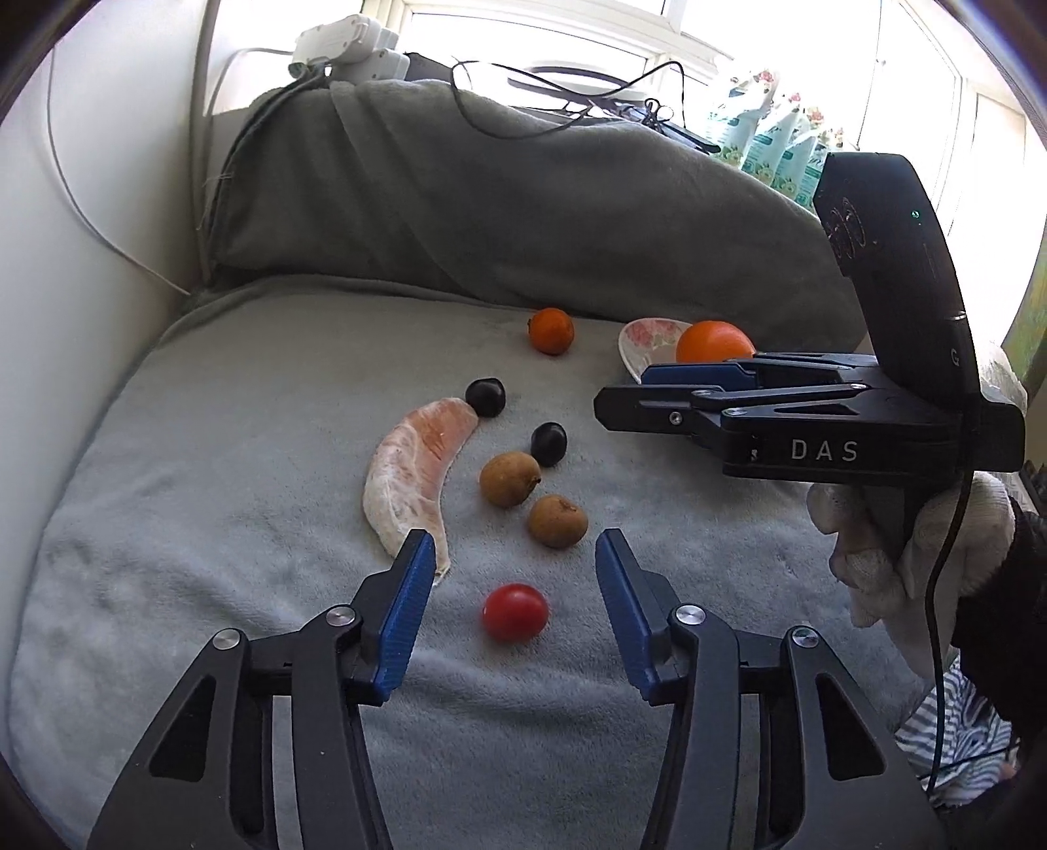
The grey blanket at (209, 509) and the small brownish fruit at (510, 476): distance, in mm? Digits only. 156
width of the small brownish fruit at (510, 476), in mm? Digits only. 26
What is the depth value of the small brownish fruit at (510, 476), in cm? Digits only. 19.0
